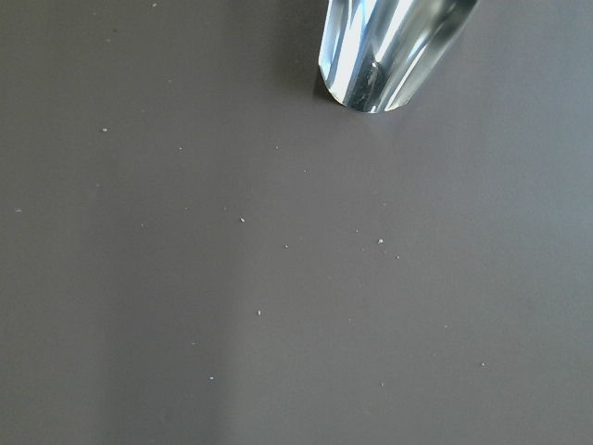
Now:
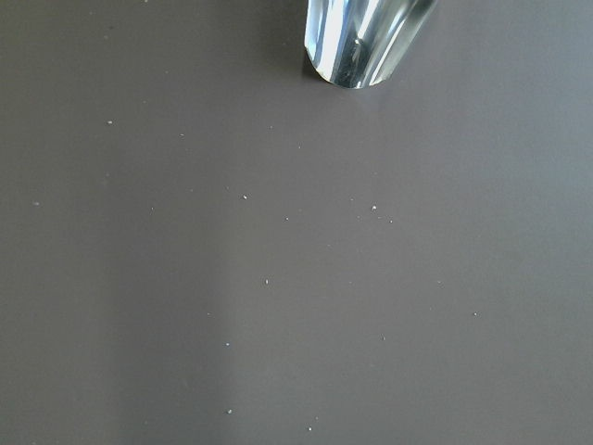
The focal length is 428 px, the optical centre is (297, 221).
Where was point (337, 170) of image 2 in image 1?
[344, 198]
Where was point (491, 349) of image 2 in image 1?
[497, 404]
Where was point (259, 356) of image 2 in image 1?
[245, 393]
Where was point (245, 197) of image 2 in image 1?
[242, 219]
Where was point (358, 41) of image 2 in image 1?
[375, 64]
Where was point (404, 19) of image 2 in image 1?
[426, 45]
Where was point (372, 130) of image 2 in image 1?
[383, 158]
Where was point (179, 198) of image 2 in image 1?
[172, 216]
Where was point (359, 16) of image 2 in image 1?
[378, 38]
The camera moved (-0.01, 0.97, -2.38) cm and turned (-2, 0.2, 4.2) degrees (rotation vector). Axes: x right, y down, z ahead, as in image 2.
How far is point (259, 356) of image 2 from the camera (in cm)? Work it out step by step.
Same point in image 1: (245, 393)
Lens distortion: small
With the camera's turn undone = (245, 393) rotated by (2, -0.2, -4.2) degrees = (256, 379)
Disparity in y = 379 - 356 = 23 px
Pixels from centre = 379 - 221 = 158 px
Depth = (focal length · move down - pixels from centre · move ahead) / disparity = (428 · 0.97 - 158 · (-2.38)) / 23 = (415.16 - (-376.04)) / 23 = 791.2 / 23 = 34.4 cm
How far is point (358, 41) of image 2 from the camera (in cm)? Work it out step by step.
Same point in image 1: (375, 64)
Lens distortion: small
With the camera's turn undone = (375, 64) rotated by (2, -0.2, -4.2) degrees = (362, 42)
Disparity in x = 362 - 358 = 4 px, too small to triangulate
Depth by eye ≈ 30.9 cm
